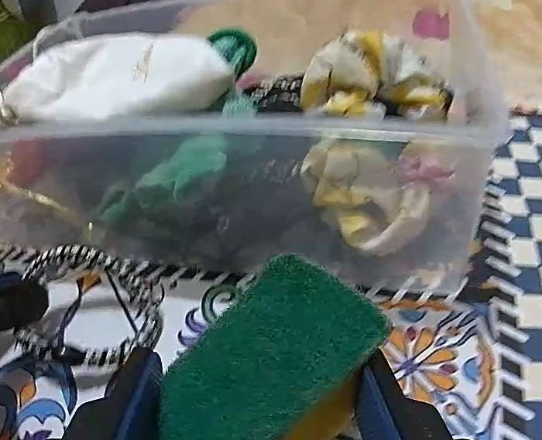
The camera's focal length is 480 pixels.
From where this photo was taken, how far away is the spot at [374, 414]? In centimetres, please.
The camera is 9.5cm from the spot at [374, 414].
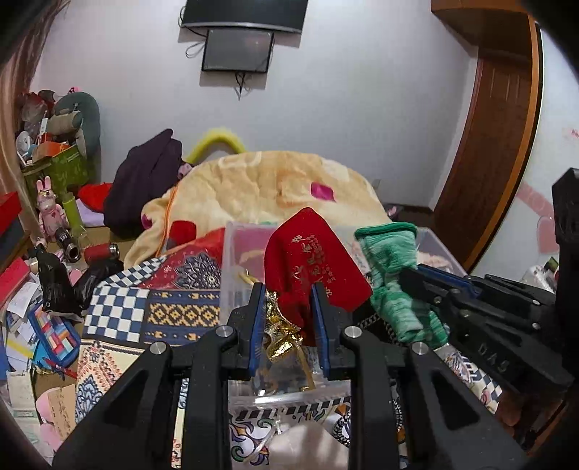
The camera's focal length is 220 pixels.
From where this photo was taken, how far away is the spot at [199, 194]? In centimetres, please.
The camera is 61.6cm from the spot at [199, 194].
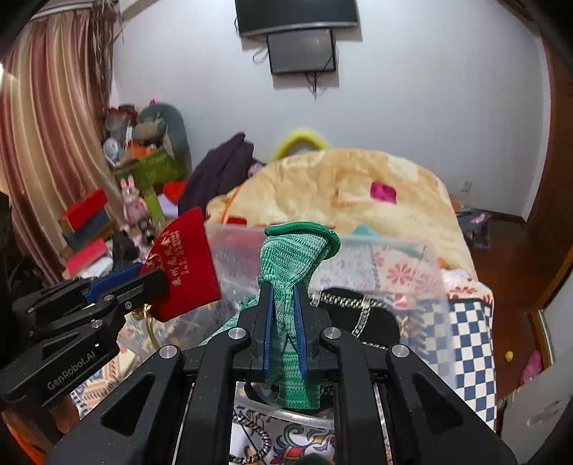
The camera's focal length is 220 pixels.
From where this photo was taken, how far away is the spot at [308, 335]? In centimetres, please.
The camera is 8.0cm from the spot at [308, 335].
